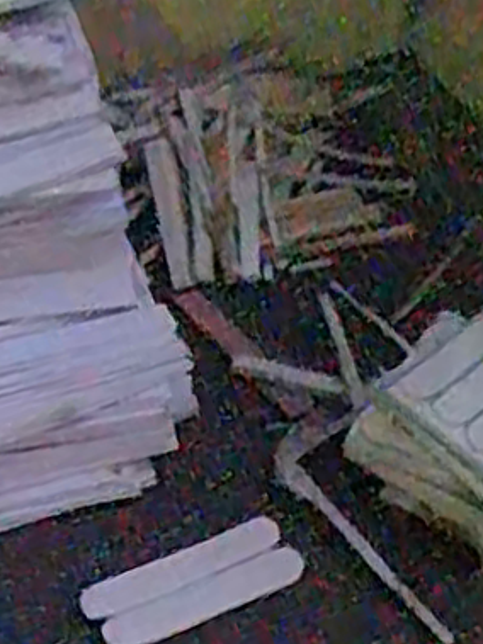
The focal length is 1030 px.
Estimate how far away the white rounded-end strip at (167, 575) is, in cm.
44.3
